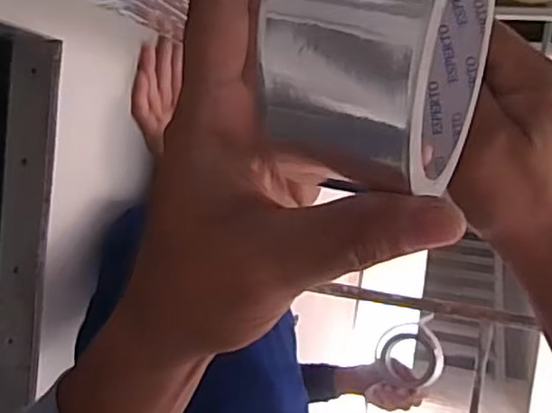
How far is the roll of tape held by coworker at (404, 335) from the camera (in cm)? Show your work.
Endpoints: (420, 317), (420, 389)
Real size ≈ 13.0 cm
Apparent size = 389 − 317 = 72 px
Focal length ≈ 620 px
Depth = focal length × real size / apparent size = 620 × 13.0 / 72 = 111.9 cm
